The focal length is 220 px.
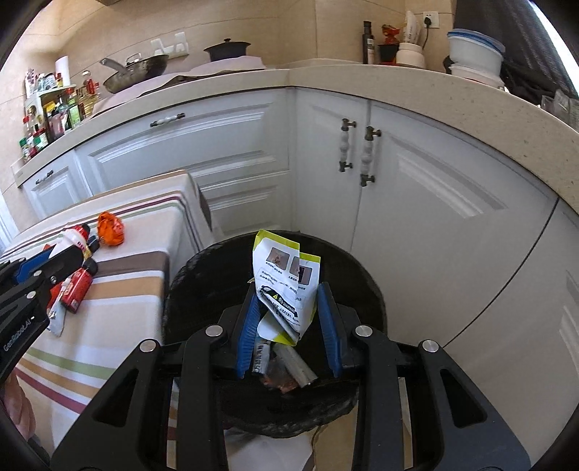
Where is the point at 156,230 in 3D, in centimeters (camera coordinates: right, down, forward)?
(-17.2, -0.4, 25.0)

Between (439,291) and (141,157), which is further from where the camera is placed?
(141,157)

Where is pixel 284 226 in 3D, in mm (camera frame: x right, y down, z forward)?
(-26, -34, 992)

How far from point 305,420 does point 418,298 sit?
0.295m

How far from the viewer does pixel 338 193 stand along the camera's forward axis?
56.6 cm

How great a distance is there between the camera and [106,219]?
22.3 centimetres

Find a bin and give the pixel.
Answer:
(286,366)

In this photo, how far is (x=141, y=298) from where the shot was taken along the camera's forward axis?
17.0 cm

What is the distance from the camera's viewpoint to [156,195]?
32.5 centimetres

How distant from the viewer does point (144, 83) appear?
1.744 ft

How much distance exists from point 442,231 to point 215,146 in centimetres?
68.8

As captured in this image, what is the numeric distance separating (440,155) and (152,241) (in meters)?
0.385

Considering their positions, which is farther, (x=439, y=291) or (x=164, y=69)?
(x=164, y=69)

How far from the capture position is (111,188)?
615 millimetres

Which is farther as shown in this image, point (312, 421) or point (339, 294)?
point (339, 294)

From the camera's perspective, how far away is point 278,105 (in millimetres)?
654

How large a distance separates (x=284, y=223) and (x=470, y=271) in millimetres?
809

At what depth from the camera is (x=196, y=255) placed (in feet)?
0.980
